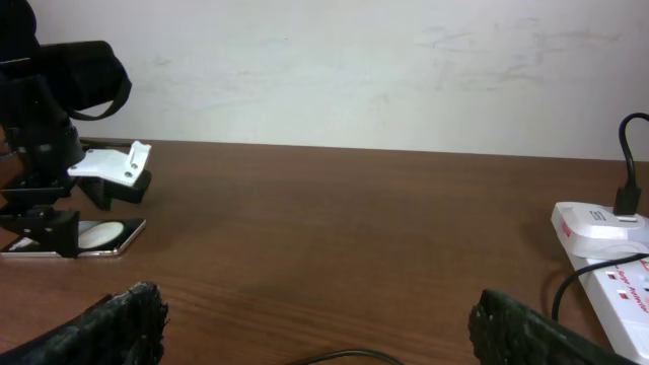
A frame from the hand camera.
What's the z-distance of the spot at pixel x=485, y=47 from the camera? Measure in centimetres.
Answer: 50.5 centimetres
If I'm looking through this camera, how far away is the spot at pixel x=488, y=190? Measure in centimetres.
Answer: 47.5 centimetres
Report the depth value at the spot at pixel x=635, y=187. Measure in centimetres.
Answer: 29.5 centimetres
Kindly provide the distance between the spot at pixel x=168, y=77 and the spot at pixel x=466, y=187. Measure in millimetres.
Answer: 613 millimetres
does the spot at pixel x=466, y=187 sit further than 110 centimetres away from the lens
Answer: No
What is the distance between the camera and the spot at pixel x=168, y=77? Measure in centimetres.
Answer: 68.4 centimetres
